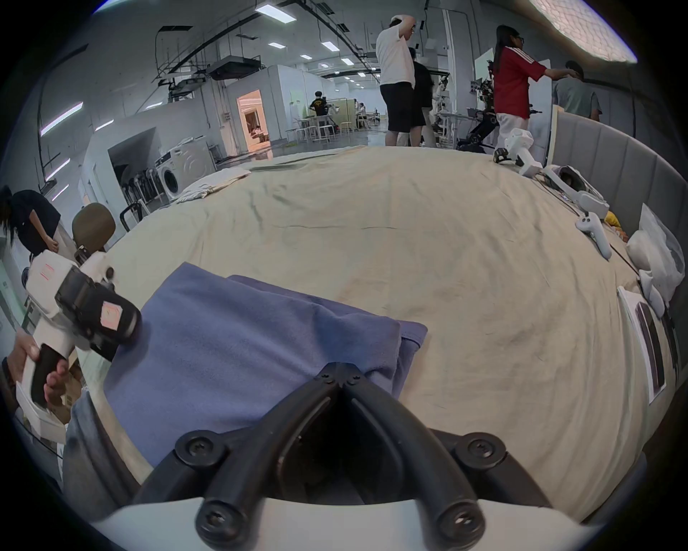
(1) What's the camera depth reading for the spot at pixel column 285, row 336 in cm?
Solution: The camera sees the spot at pixel column 285, row 336 at a depth of 12.9cm.
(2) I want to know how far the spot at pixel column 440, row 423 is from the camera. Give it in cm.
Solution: The distance from the camera to the spot at pixel column 440, row 423 is 9.8cm.
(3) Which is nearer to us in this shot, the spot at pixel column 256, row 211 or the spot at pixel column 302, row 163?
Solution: The nearer to the camera, of the spot at pixel column 256, row 211 and the spot at pixel column 302, row 163, is the spot at pixel column 256, row 211.
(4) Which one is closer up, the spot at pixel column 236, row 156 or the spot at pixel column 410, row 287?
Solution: In the depth comparison of the spot at pixel column 236, row 156 and the spot at pixel column 410, row 287, the closer one is the spot at pixel column 410, row 287.
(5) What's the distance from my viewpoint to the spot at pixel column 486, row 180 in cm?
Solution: The camera depth at the spot at pixel column 486, row 180 is 39.0cm.
